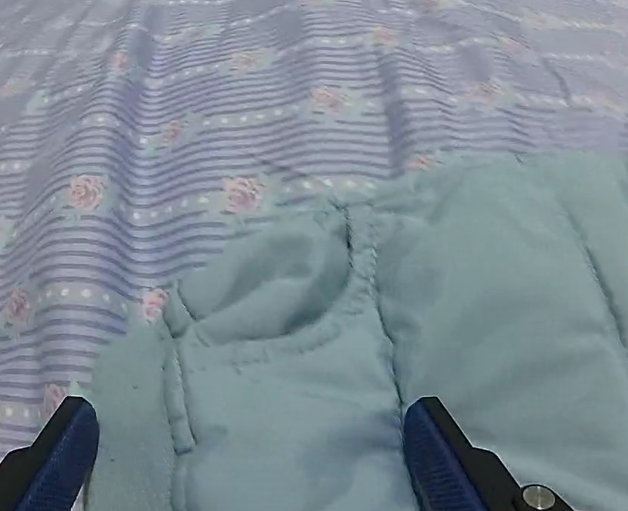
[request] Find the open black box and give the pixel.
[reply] The camera can't see the open black box from here.
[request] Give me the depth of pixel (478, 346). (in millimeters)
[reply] 120 millimeters
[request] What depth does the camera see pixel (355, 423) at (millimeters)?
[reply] 110 millimeters
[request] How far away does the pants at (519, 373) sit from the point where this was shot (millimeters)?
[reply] 113 millimeters
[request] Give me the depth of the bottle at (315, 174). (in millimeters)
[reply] I can't find the bottle in this picture.
